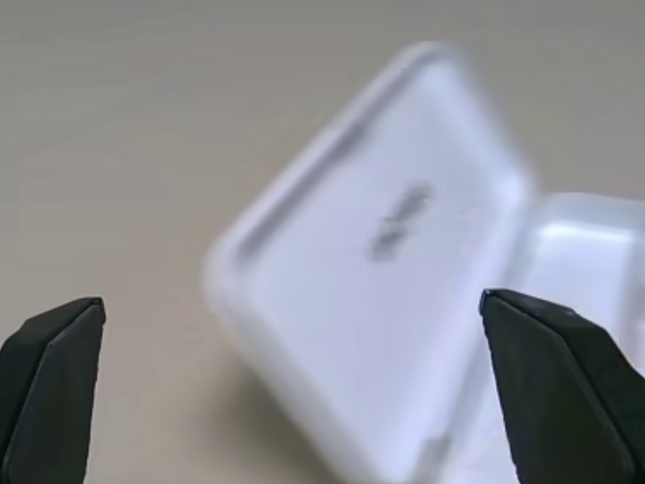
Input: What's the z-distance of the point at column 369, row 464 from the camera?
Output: The depth of the point at column 369, row 464 is 19.2 cm.
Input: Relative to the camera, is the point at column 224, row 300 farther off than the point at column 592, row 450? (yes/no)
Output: yes
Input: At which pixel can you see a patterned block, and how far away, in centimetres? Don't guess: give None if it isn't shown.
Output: None
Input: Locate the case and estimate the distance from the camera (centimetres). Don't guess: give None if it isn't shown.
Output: column 406, row 338, 23.0 cm
